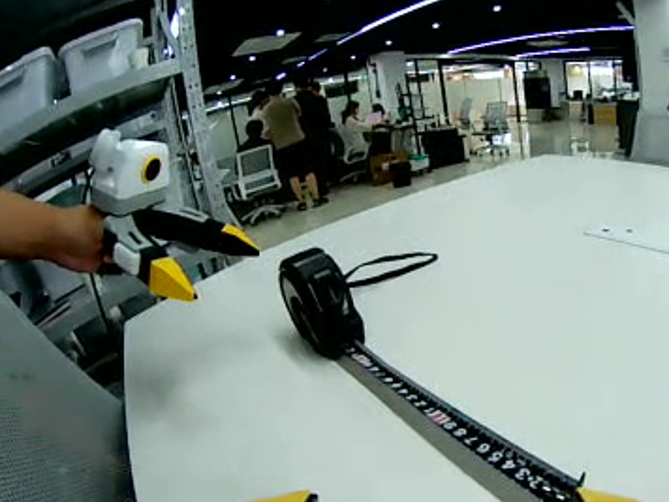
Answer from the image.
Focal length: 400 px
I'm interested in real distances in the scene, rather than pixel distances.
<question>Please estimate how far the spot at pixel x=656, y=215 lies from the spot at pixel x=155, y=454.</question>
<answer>69.9 cm</answer>
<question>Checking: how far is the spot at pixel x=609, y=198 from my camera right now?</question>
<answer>57.4 cm</answer>
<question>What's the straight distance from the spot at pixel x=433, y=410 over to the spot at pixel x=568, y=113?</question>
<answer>599.9 cm</answer>
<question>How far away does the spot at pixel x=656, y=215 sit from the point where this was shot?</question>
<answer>45.5 cm</answer>
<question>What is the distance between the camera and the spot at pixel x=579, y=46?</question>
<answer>458.4 cm</answer>
